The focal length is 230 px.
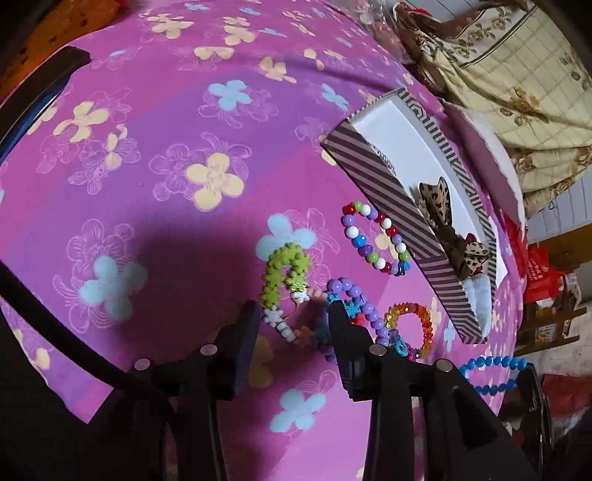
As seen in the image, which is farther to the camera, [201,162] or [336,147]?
[336,147]

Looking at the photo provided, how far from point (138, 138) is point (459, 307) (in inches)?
13.33

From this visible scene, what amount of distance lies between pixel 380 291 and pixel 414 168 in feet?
0.601

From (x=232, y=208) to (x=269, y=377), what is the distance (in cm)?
10.7

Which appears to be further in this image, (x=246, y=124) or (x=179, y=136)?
(x=246, y=124)

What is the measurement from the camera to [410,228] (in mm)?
186

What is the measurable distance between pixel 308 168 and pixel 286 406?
6.82 inches

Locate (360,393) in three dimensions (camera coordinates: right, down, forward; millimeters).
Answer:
(23, 51, 66)

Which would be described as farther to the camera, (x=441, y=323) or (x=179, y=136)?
(x=441, y=323)

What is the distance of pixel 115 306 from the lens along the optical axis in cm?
9.1

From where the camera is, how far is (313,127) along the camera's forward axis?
185 mm

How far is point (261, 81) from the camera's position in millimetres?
172

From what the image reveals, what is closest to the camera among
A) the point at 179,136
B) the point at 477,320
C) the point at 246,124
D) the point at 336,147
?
the point at 179,136

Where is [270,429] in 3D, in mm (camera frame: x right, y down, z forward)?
(-17, 117, 112)

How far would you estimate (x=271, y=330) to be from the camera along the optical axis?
0.428 feet

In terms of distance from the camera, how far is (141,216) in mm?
108

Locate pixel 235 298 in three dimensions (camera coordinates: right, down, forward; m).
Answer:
(-0.035, 0.028, 0.125)

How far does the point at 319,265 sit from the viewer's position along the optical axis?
15.7 centimetres

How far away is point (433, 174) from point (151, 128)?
1.152 ft

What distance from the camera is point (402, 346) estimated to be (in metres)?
0.167

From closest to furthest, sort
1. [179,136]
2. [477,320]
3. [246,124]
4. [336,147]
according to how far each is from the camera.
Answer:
[179,136], [246,124], [336,147], [477,320]

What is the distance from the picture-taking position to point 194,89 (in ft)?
0.452

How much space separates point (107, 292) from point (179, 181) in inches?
3.10
